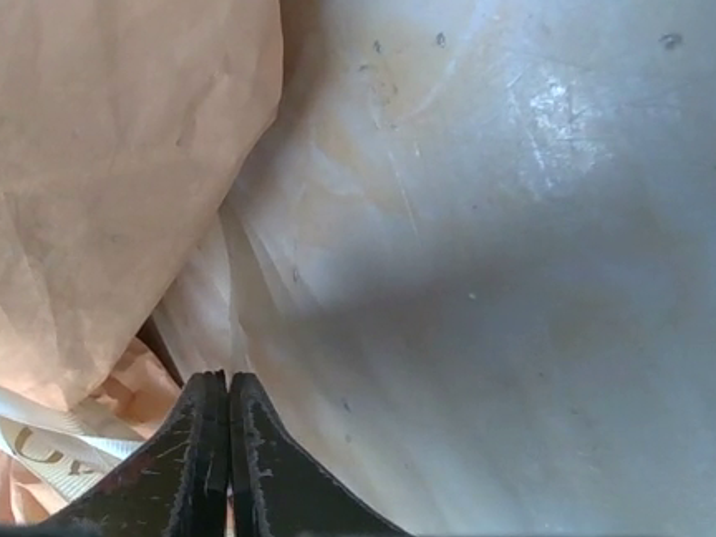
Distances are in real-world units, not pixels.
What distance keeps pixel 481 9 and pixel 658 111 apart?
0.02m

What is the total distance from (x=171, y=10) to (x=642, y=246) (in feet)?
0.20

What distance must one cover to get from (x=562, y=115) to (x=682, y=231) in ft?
0.06

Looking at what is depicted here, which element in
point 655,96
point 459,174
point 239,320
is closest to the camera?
point 655,96

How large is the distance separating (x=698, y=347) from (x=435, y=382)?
0.143 feet

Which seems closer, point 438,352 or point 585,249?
point 585,249

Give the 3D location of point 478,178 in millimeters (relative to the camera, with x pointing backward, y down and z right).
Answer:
(-100, -12, 16)

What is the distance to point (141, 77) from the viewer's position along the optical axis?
8.4cm

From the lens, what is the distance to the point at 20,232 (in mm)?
86

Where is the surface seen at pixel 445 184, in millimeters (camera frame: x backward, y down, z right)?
(-104, -12, 12)

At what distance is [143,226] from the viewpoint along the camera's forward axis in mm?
102

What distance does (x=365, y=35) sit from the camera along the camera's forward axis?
0.10 m

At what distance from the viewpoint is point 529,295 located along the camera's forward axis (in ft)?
0.33

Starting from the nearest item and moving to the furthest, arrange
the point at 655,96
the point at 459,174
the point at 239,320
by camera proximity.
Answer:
the point at 655,96 → the point at 459,174 → the point at 239,320

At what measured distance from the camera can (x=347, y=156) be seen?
11.4 cm

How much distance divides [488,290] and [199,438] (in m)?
0.05

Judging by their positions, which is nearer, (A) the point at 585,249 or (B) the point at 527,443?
(A) the point at 585,249

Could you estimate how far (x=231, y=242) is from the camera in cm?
14.7

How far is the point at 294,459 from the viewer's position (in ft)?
0.31

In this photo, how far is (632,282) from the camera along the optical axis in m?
0.09

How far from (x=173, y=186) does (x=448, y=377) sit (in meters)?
0.05

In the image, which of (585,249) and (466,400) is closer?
(585,249)

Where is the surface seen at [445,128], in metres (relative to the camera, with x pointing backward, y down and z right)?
(-0.100, -0.019, 0.011)
